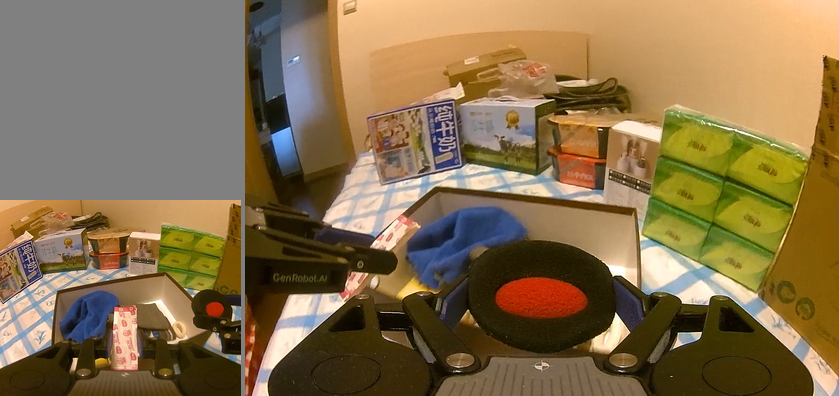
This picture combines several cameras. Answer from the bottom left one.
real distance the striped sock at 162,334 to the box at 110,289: 0.20 metres
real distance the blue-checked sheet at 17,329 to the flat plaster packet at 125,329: 0.46 metres
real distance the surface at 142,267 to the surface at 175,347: 0.56 metres
